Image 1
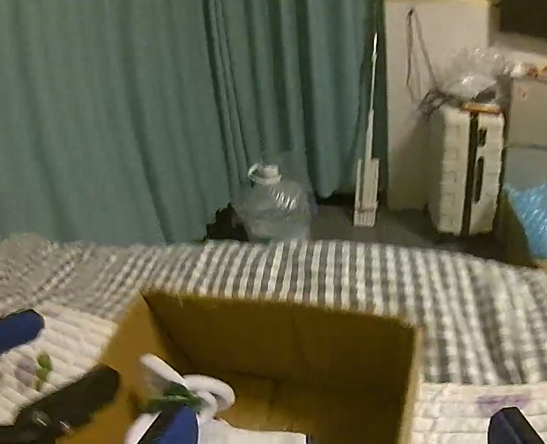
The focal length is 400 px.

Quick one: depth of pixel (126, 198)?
Estimated at 1.47 metres.
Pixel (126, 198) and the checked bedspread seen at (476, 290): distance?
About 1.34 metres.
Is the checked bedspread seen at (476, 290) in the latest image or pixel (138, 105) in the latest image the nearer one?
The checked bedspread seen at (476, 290) in the latest image is closest.
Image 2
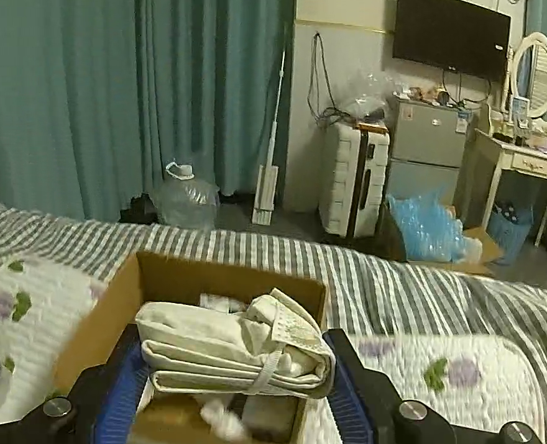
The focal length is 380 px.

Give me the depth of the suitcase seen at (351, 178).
1.81 metres, roughly.
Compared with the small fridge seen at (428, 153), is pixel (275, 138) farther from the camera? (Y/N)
Y.
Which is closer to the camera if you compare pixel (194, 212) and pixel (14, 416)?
Pixel (14, 416), by the look of it.
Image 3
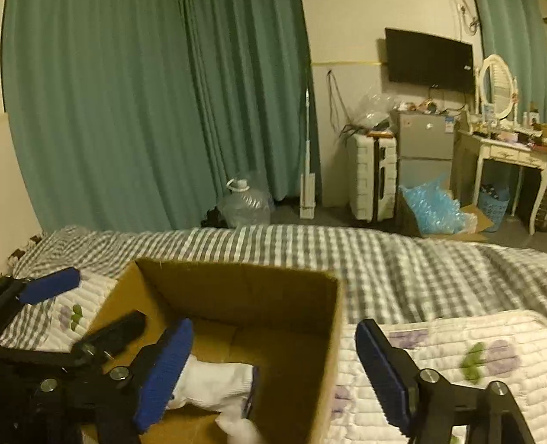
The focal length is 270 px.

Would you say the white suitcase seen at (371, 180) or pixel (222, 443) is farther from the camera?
That's the white suitcase seen at (371, 180).
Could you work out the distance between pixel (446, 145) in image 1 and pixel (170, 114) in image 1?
Roughly 1.18 metres.
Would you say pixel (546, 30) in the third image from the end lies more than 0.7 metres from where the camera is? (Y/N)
Y.
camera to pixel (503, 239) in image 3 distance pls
The camera is 1.32 metres from pixel (503, 239) in image 3.
